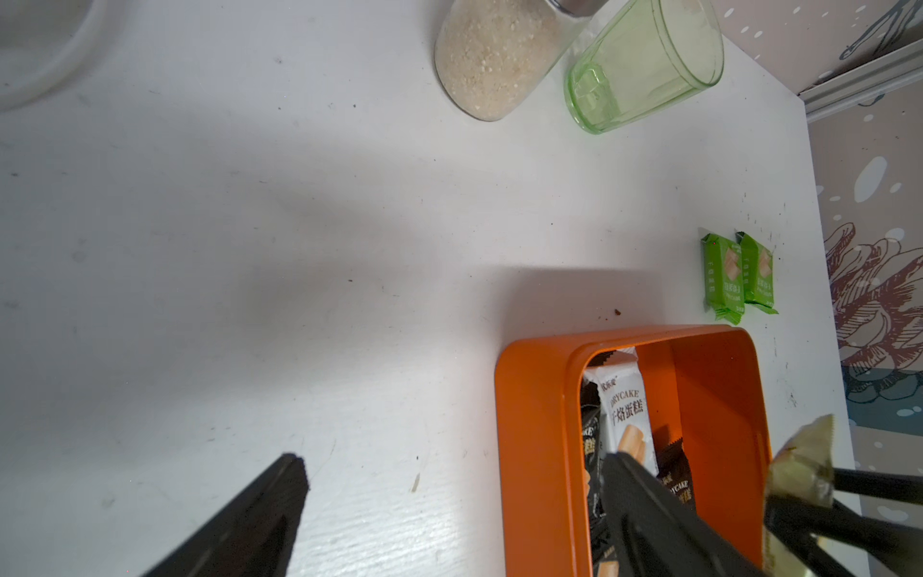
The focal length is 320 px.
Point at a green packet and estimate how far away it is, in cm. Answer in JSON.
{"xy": [757, 257], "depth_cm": 35.0}
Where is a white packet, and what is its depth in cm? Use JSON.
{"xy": [626, 435], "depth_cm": 19.0}
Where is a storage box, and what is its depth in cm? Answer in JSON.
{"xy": [700, 369], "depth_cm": 25.8}
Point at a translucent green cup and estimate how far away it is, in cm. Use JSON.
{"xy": [652, 58], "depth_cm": 19.2}
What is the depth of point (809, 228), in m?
0.479
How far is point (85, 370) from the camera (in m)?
0.114
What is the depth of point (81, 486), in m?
0.110
